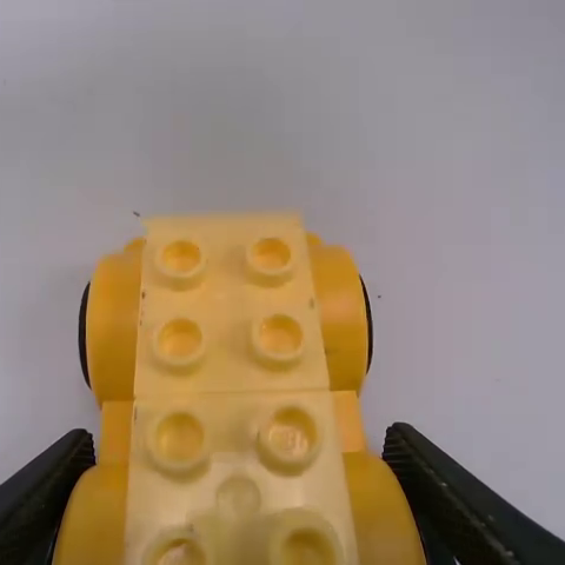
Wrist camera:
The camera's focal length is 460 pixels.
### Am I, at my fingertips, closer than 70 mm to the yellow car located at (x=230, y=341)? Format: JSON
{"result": true}

